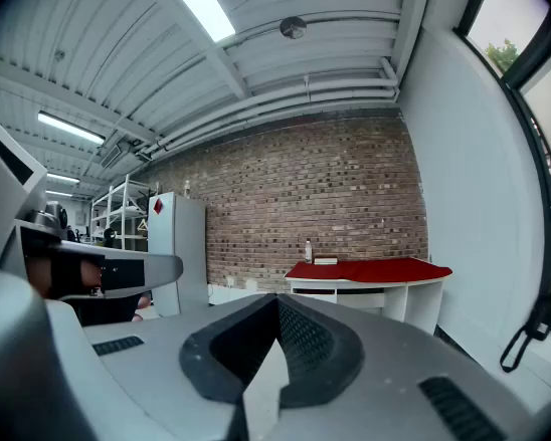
[request] nearer the camera? the point at (160, 175) or the point at (238, 294)
Tell me briefly.
[reply] The point at (238, 294) is in front.
[request] Locate a desk with one point.
[reply] (367, 270)
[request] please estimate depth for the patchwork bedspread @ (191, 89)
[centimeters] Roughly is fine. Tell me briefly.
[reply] I can't find the patchwork bedspread in this picture.
[request] I want to know how far the point at (349, 189) is from the camera. [centimeters] Roughly is fine. Tell me briefly.
[reply] The camera is 151 cm from the point at (349, 189).
